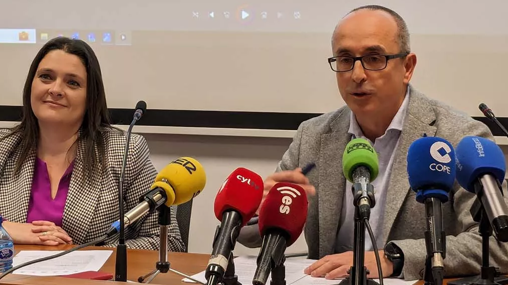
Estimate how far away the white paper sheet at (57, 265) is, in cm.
177.0
